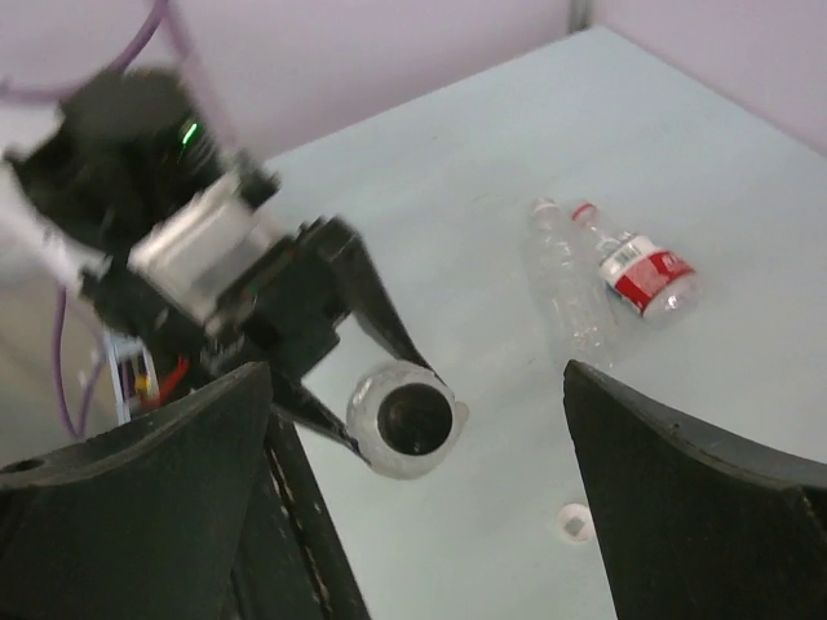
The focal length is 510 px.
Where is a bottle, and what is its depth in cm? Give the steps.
Pixel: (648, 274)
Opposite edges: (607, 283), (647, 239)
Size in pixels = √((647 − 607)² + (283 − 239)²) = 59 px
True size ≈ 5.8 cm
Distance from the camera = focal length × true size ÷ size in pixels = 510 × 5.8 ÷ 59 = 50.1 cm
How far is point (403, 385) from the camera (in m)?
0.217
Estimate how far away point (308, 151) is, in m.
0.740
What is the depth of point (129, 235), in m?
0.261
